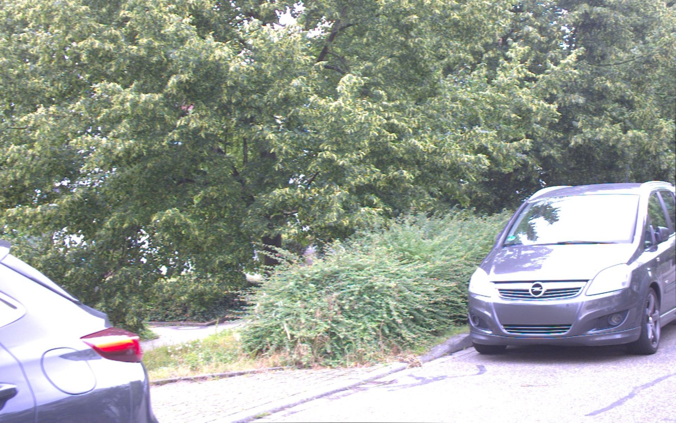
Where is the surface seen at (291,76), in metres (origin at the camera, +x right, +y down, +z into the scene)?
(-0.53, -1.54, 14.30)

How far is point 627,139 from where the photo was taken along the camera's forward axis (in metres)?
22.6

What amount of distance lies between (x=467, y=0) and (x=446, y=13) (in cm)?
110

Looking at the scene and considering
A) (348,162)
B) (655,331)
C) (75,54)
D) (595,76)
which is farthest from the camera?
(595,76)

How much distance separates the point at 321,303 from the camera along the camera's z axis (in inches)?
465

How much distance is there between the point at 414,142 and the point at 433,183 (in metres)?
0.90

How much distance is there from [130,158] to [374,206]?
320 centimetres

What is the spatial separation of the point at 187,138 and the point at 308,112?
1.46 metres

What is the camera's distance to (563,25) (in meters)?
23.7

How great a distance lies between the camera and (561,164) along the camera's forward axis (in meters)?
23.7

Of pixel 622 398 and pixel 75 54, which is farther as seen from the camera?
pixel 75 54

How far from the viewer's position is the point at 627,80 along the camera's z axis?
2358 centimetres

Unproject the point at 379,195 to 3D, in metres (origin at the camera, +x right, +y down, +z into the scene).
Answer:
(0.56, -0.15, 15.50)

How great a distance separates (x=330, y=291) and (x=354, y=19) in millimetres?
6397

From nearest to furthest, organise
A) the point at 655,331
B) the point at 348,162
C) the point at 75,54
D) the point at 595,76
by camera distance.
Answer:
the point at 655,331, the point at 348,162, the point at 75,54, the point at 595,76

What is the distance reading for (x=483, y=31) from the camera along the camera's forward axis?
50.7 ft

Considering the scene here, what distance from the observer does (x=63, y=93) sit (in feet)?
50.0

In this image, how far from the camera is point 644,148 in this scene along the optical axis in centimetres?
2262

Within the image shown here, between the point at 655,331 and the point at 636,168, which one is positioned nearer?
the point at 655,331

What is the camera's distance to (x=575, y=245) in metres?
11.6

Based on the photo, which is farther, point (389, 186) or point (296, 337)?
point (389, 186)

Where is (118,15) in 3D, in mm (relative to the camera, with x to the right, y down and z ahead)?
(-2741, -2399, 15207)

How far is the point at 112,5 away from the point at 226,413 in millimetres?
8065
